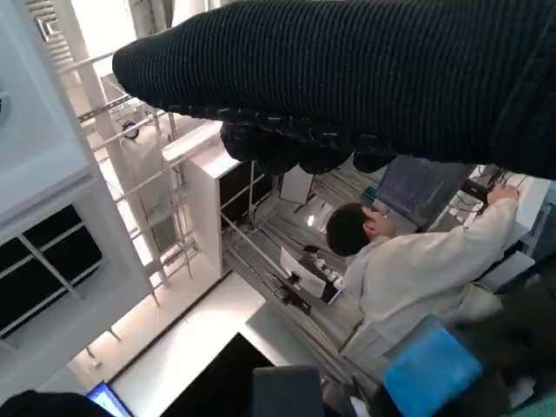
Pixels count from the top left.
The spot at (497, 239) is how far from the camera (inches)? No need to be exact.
34
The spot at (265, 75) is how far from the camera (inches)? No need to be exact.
3
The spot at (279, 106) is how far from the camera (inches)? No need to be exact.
3
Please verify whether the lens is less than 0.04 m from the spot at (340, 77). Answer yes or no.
no
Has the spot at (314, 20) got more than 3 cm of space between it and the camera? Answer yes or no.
yes
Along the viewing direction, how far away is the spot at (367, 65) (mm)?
61
